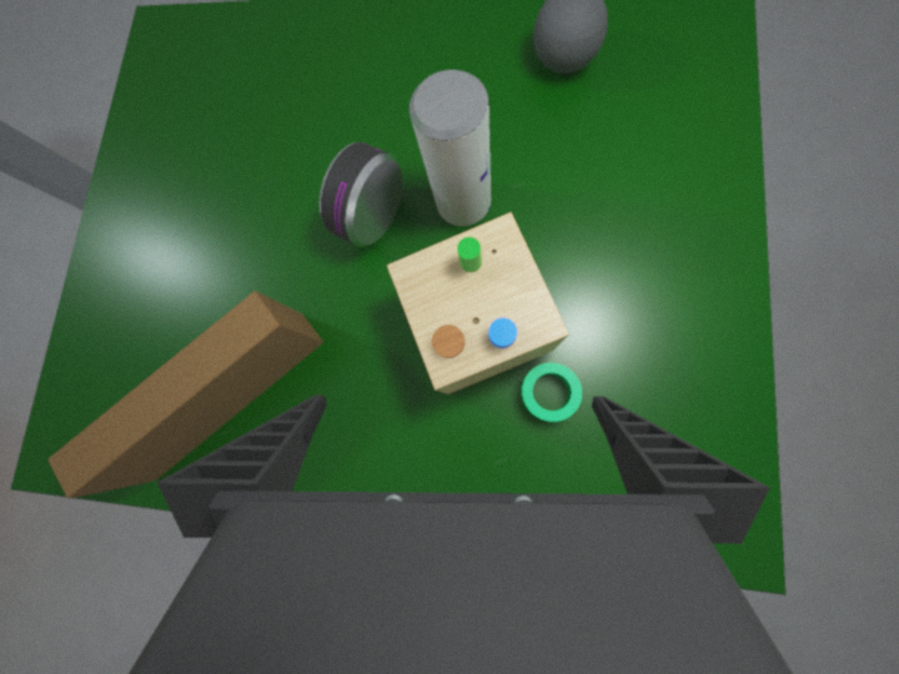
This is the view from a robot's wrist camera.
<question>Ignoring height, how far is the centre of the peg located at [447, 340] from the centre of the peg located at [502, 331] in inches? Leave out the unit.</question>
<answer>1.5</answer>
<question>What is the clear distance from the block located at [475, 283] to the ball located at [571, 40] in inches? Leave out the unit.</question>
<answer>7.1</answer>
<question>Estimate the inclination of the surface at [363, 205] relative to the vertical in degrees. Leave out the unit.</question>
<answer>0</answer>
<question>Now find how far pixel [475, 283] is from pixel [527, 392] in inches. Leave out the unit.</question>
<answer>4.2</answer>
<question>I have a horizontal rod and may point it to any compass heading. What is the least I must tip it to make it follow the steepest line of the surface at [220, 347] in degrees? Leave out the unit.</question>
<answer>0</answer>
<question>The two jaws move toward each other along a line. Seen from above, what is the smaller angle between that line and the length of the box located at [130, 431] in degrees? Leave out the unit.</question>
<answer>40</answer>
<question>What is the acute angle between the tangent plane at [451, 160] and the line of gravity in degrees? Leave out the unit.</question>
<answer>0</answer>
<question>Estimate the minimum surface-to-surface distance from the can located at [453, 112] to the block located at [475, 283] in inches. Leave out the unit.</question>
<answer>1.5</answer>
